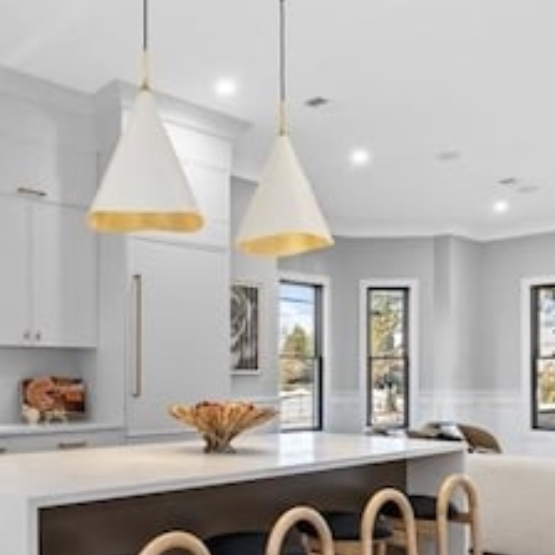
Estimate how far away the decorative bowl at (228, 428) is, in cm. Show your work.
Opposite edges: (171, 416), (276, 416)
True size ≈ 38.8 cm
Apparent size = 276 − 171 = 105 px
Focal length ≈ 770 px
Depth = focal length × true size ÷ apparent size = 770 × 38.8 ÷ 105 = 284.5 cm
